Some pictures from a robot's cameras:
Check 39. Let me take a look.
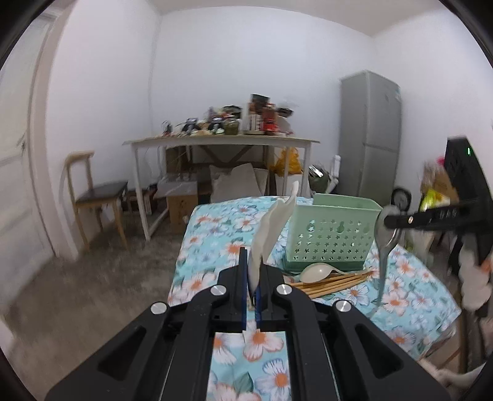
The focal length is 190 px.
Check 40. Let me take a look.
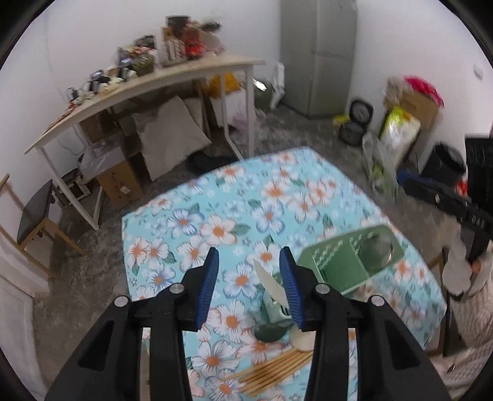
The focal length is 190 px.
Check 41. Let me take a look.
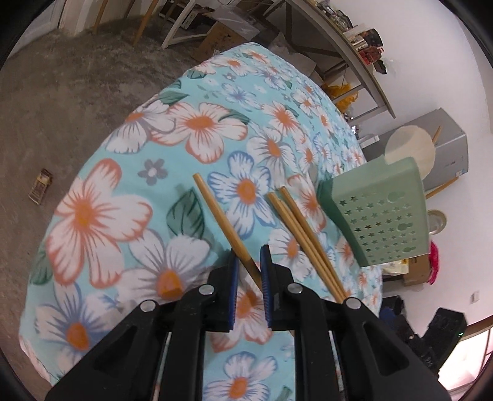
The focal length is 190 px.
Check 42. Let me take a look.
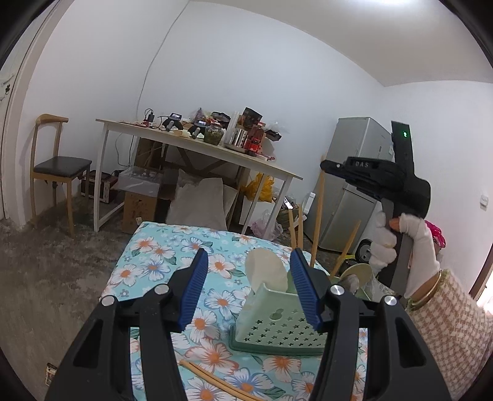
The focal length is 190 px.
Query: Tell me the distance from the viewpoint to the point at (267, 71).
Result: 185.8 cm.
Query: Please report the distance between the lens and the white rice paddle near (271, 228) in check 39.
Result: About 12.0 cm from the camera.
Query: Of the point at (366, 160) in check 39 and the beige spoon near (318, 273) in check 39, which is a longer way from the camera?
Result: The point at (366, 160) in check 39, I'd say.
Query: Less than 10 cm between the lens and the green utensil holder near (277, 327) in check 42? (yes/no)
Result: No
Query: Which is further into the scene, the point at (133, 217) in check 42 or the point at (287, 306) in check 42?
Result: I'd go with the point at (133, 217) in check 42.
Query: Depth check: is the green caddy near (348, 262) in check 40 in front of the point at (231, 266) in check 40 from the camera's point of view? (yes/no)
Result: Yes
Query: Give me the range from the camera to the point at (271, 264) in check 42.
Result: 21.0 cm from the camera.
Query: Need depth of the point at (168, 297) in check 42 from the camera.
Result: About 7.3 cm from the camera.
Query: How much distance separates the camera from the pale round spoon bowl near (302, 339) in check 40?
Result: 22.0 cm from the camera.
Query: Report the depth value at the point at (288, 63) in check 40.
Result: The point at (288, 63) in check 40 sits about 156.6 cm away.
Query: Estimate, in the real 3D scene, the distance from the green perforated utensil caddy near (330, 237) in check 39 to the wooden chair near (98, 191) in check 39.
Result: It comes to 139.5 cm.
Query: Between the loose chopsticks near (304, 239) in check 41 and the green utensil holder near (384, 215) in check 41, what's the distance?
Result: It's about 12.9 cm.
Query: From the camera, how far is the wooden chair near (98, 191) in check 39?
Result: It's about 102.6 cm away.
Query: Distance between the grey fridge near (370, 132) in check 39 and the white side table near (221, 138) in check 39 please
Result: About 162.1 cm, straight-line.
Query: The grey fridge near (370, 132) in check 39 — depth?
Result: 159.7 cm.
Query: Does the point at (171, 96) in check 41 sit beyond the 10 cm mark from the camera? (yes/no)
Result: Yes
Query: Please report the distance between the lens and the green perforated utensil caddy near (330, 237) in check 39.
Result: It's 31.9 cm away.
